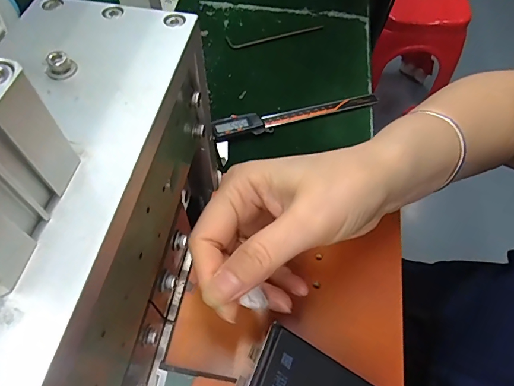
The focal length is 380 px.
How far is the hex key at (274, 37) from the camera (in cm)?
56.0
